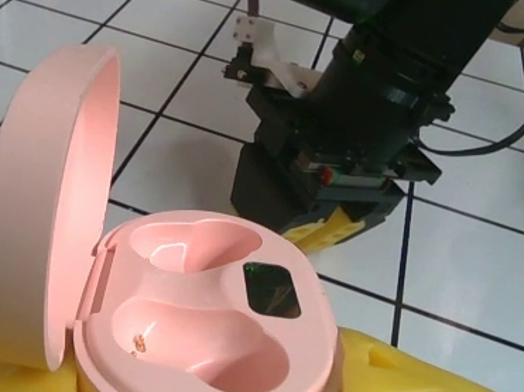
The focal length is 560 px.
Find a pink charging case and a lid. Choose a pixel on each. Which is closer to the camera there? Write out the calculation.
Pink charging case: pixel (192, 316), depth ≈ 8.4 cm
Lid: pixel (51, 167), depth ≈ 6.3 cm
Depths: 6.3 < 8.4
Closer: lid
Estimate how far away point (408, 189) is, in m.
0.41
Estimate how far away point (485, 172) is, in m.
0.44
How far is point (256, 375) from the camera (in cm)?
7.9
